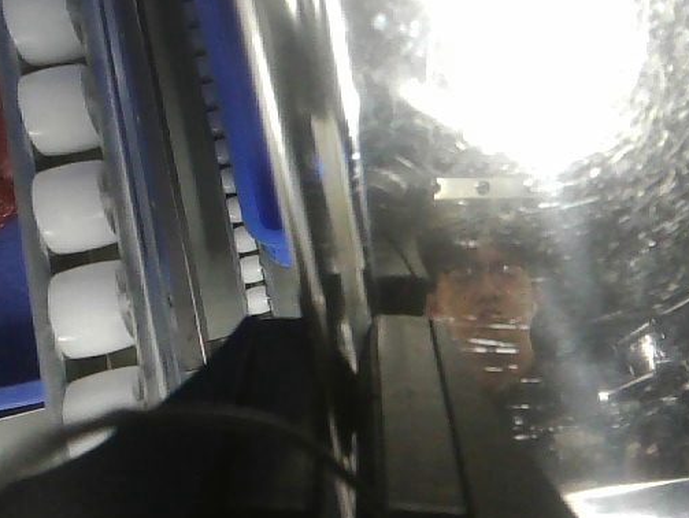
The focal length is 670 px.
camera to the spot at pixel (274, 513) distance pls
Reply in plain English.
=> Relative to the camera, the spot at pixel (274, 513) sits at a depth of 2.9 inches.
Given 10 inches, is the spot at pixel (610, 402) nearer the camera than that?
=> yes
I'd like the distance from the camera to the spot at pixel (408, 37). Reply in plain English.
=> The scene depth at the spot at pixel (408, 37) is 4.4 inches.
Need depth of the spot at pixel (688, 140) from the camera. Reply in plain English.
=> From the lens, the spot at pixel (688, 140) is about 5.3 inches away.
